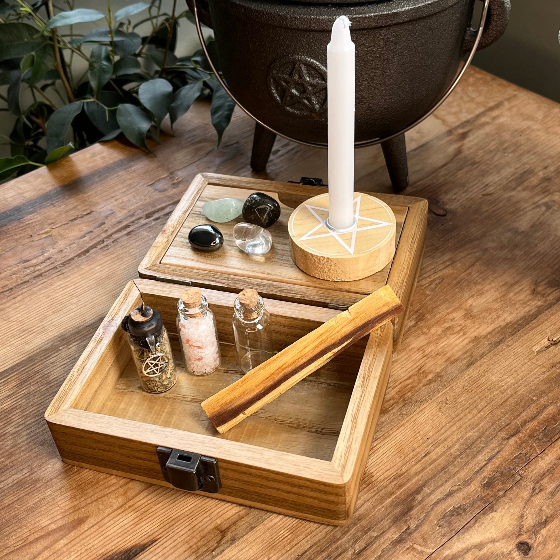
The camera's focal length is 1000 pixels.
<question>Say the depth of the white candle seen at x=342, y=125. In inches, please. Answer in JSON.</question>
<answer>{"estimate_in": 16.9}</answer>
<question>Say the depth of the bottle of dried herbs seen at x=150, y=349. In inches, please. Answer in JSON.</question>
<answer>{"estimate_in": 17.4}</answer>
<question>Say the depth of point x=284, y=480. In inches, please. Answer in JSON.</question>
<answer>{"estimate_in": 15.9}</answer>
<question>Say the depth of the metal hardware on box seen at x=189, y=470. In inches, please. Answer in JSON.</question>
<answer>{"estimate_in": 15.9}</answer>
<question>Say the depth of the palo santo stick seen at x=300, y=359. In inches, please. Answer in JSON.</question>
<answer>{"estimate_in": 17.1}</answer>
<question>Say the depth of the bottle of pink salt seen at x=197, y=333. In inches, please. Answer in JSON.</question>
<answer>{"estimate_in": 17.8}</answer>
